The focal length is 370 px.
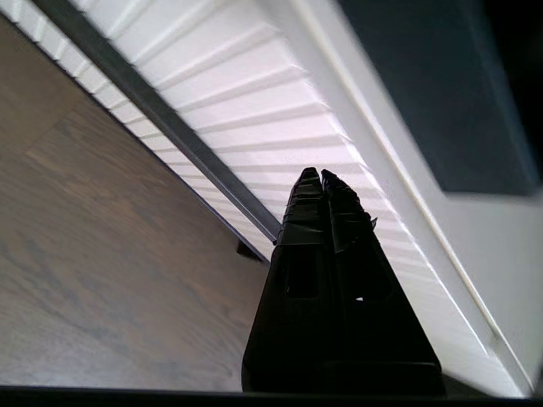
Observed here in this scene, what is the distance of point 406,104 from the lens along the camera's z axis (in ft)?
0.624

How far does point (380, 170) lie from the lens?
20.3 centimetres

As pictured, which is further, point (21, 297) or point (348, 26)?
point (21, 297)

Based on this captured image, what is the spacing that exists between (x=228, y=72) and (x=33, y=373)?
0.494 m

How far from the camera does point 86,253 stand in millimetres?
510

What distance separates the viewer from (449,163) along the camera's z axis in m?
0.207

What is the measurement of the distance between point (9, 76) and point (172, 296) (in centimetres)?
36.4

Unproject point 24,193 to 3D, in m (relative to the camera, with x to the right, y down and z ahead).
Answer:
(-0.304, -0.013, 0.463)

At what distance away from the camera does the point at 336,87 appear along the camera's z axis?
0.176 metres

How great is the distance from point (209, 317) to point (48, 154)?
1.140ft

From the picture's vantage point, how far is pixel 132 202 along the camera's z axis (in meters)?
0.538

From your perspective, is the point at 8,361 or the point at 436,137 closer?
the point at 436,137

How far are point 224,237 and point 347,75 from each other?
1.596 feet

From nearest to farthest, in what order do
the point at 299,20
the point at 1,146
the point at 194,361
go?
the point at 299,20 < the point at 1,146 < the point at 194,361

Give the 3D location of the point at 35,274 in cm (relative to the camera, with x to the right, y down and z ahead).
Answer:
(-30.0, 9.0, 47.8)

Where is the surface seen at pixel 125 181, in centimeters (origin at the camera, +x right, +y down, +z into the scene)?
(-20.6, -3.2, 53.0)

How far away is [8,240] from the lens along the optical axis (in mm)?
458

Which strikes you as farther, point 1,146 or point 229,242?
point 229,242

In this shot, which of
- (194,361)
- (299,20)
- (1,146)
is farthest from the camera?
(194,361)

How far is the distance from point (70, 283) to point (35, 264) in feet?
0.162

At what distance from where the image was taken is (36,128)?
0.464 metres

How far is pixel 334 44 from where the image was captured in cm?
16.8

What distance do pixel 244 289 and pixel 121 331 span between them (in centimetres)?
21.1
